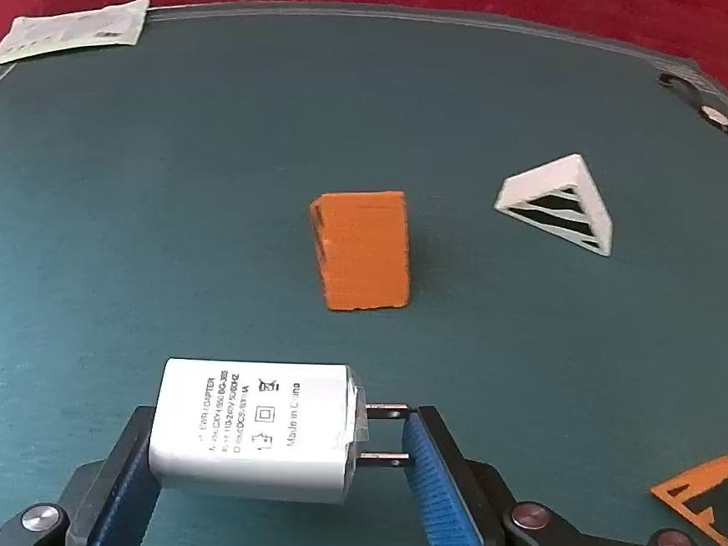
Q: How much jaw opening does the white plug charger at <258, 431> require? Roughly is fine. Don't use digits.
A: Three centimetres
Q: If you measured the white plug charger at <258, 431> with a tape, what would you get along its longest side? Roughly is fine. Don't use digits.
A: Four centimetres
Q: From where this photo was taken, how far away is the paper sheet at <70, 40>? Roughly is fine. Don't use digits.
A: Thirty-six centimetres
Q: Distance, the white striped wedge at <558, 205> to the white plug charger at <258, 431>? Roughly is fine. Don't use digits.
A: Seventeen centimetres
